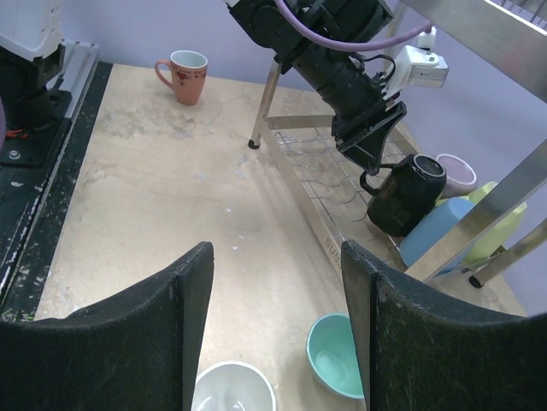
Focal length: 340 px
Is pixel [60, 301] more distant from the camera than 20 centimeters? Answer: Yep
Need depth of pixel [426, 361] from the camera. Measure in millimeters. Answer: 63 millimeters
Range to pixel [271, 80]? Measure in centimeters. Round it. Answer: 55 centimeters
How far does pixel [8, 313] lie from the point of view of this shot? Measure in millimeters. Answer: 368 millimeters
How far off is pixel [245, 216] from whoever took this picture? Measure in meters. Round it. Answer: 0.53 meters
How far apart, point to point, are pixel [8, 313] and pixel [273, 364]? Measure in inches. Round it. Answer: 12 inches
